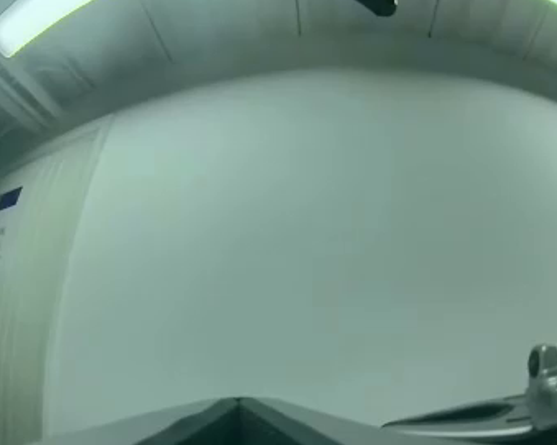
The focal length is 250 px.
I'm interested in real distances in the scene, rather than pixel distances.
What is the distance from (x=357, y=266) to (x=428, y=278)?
135mm

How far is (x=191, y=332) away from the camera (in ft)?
1.384

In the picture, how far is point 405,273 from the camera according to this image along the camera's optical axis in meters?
0.434

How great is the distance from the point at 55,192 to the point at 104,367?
0.613 meters

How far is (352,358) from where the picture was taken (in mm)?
379

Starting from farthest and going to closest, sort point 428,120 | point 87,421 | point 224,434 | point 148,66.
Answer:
point 148,66
point 428,120
point 87,421
point 224,434

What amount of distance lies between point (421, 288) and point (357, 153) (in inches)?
12.15

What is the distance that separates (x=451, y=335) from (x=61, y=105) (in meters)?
1.592

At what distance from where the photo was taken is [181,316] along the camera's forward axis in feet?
1.435

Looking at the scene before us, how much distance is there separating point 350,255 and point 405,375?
0.233m

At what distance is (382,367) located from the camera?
14.50 inches

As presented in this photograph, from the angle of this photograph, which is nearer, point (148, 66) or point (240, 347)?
point (240, 347)

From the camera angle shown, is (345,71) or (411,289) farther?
(345,71)

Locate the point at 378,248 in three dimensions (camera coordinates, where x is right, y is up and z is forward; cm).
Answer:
(18.8, -4.4, 45.8)

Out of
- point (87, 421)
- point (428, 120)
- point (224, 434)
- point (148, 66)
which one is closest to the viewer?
point (224, 434)

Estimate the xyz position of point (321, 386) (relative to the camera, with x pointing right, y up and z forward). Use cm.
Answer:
(8.3, -27.4, 36.4)

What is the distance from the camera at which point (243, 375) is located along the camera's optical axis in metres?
0.382

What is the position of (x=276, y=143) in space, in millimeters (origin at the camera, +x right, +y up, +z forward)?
(-1, 186, 595)

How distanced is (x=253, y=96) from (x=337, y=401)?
0.753 m

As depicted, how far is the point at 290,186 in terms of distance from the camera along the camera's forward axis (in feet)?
1.761

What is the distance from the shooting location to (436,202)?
490 mm

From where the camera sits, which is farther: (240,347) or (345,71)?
(345,71)

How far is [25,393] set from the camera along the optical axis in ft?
1.131
